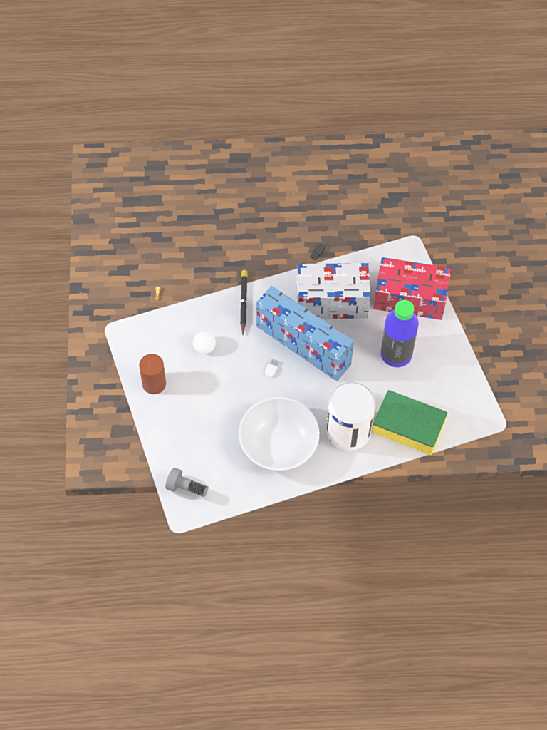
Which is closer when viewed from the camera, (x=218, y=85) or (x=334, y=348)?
(x=334, y=348)

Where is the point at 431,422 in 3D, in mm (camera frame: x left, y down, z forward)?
(-258, 94, 2317)

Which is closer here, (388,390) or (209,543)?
(388,390)

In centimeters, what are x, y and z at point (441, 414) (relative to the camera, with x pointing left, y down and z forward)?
(-27.7, 8.1, 232.4)

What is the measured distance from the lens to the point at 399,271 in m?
2.421

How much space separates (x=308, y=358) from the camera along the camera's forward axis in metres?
2.396

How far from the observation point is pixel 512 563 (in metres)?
2.915

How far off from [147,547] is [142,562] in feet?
0.117

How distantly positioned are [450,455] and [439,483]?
2.225 ft

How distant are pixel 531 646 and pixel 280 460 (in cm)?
82.9

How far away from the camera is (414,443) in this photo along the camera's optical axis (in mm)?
2313

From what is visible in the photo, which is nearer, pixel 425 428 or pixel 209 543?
pixel 425 428

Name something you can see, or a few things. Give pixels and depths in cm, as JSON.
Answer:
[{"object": "bolt", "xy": [184, 483], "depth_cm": 227.0}, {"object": "bottle", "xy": [399, 335], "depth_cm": 230.9}]

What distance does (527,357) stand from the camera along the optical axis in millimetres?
2418

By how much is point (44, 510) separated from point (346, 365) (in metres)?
0.891

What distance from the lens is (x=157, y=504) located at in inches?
116.94

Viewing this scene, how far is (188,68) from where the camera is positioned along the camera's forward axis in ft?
11.550

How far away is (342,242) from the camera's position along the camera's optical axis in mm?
2525
